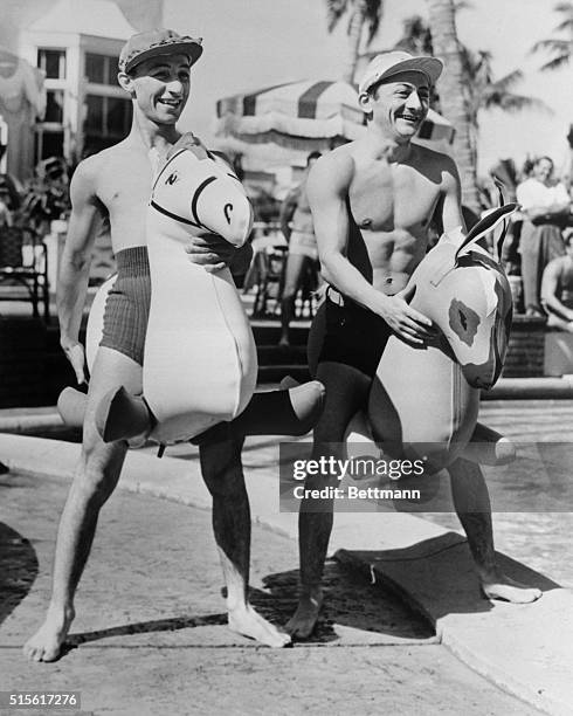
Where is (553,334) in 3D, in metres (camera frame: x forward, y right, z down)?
(6.98, 1.57, -0.14)

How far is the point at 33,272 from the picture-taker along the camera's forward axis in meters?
5.97

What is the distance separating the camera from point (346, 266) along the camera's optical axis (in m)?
3.07

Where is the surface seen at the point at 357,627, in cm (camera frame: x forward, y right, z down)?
(331, 20, 75)

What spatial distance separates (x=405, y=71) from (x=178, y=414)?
109 centimetres

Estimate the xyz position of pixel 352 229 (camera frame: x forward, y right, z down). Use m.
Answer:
(3.20, 0.18, -0.35)

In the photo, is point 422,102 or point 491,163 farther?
point 491,163

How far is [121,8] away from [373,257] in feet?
5.33

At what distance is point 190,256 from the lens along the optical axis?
2752 millimetres

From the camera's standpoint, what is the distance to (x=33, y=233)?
5770 mm

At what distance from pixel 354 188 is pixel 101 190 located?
675 millimetres

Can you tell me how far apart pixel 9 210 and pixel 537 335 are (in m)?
3.17

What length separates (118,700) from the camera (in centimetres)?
266

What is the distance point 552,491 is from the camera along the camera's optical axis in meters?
5.26

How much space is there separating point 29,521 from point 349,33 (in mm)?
2159

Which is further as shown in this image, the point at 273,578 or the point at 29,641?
the point at 273,578

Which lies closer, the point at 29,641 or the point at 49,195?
the point at 29,641

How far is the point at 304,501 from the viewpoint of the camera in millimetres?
3236

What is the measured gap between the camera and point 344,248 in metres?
3.13

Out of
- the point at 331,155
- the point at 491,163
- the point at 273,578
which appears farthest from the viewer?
the point at 491,163

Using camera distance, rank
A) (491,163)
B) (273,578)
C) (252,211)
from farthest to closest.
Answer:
(491,163) → (273,578) → (252,211)

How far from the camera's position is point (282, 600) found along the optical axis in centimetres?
359

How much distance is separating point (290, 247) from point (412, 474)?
338 centimetres
